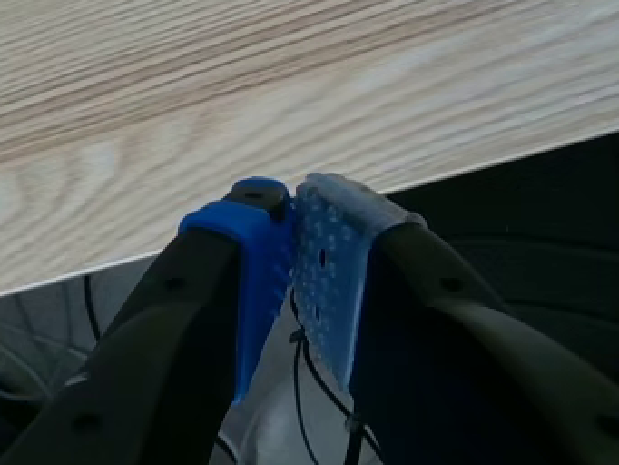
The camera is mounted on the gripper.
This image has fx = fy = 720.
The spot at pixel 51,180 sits 8 in from the camera.
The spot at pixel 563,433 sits 3 in from the camera.
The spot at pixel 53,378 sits 38 in from the camera.
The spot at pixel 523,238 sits 16 in from the camera.
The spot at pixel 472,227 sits 16 in from the camera.
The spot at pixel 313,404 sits 37 in from the camera.
